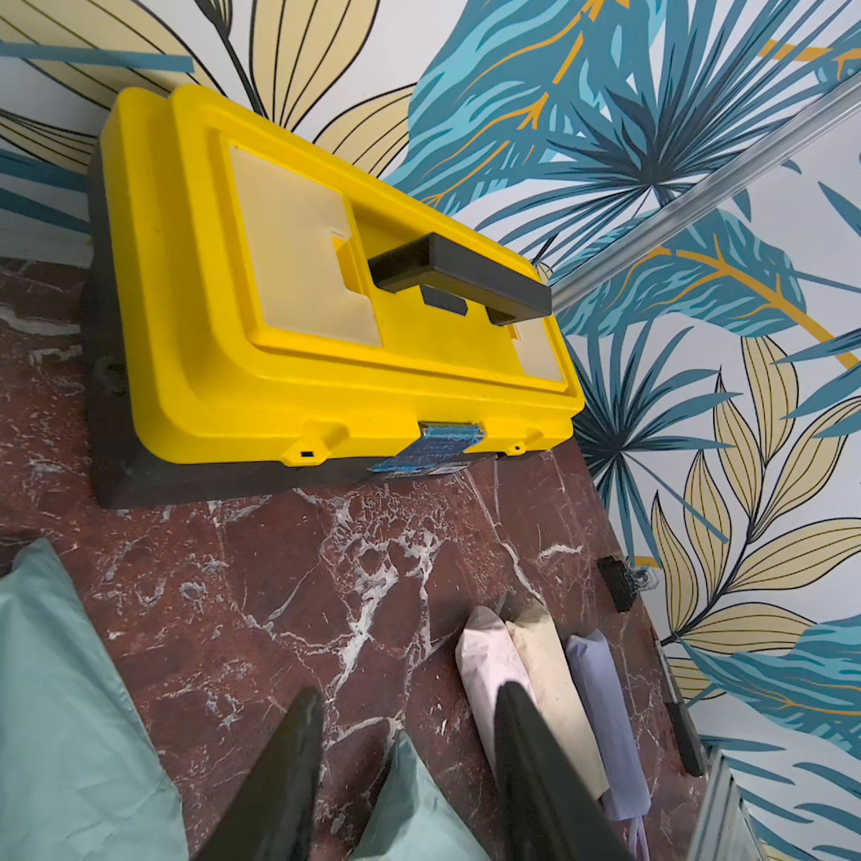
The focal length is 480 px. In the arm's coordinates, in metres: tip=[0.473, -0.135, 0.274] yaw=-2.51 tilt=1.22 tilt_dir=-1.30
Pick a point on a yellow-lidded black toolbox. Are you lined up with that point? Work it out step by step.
Yellow-lidded black toolbox: at (318, 339)
Spot straight below the gripper: (86, 750)
Offset right in the picture: about 0.006 m
Offset up in the picture: about 0.143 m
Picture right, in the arm's axes = (cos(yaw), sin(yaw)) = (cos(-2.51), sin(-2.51)) = (-0.807, -0.590)
Picture up, in the arm's axes = (-sin(yaw), cos(yaw)) = (0.590, -0.807)
Move = offset right * picture right + offset up * picture up = 0.006 * (-0.807, -0.590) + 0.143 * (0.590, -0.807) = (0.080, -0.119) m
Target = tip + move = (0.473, -0.135) + (0.080, -0.119) = (0.553, -0.254) m
Distance to move = sqrt(0.080^2 + (-0.119)^2) = 0.143 m
Lined up (within 0.02 m)? 0.143 >= 0.02, so no
